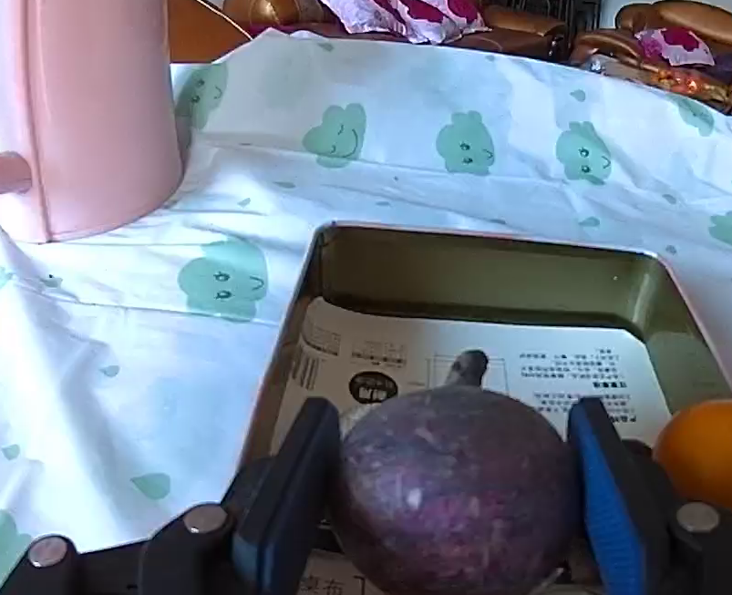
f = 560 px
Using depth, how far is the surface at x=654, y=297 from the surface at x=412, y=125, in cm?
Best guess: 23.9 cm.
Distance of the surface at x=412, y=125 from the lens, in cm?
Somewhere near 39.9 cm.
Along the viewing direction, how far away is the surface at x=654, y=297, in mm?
The depth is 220 mm.
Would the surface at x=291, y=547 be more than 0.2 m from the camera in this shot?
No
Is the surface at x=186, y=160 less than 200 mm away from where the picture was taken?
No
